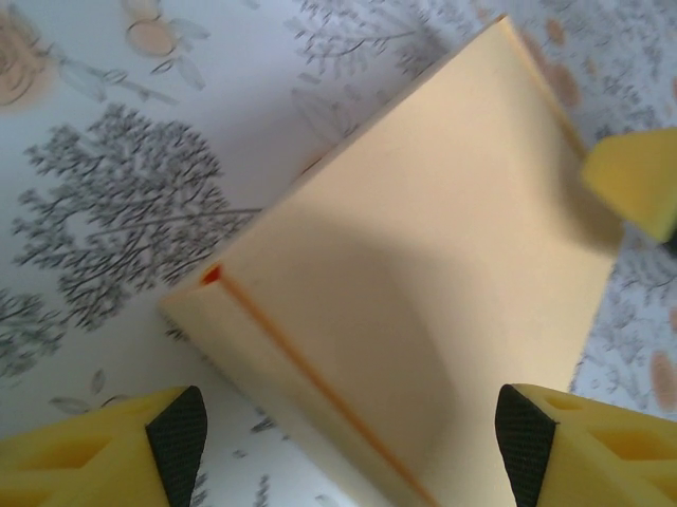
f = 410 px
Question: Looking at the wrist camera feed, what's the up/down separation between the box at (423, 275) and the gripper's pointing line? Use cm.
Answer: Up 2.2cm.

